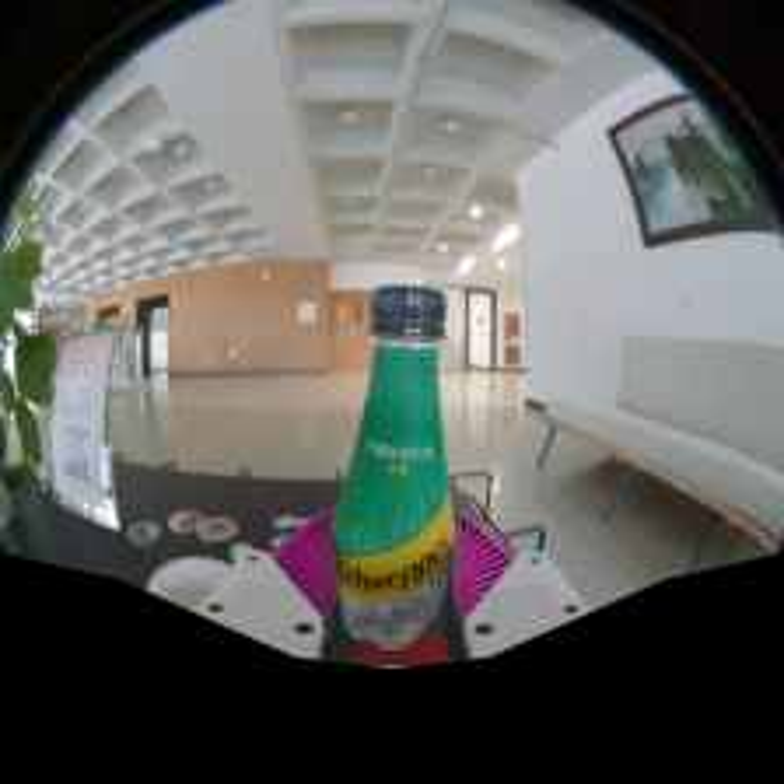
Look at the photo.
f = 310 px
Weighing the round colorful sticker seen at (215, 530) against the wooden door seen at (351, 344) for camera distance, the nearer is the round colorful sticker.
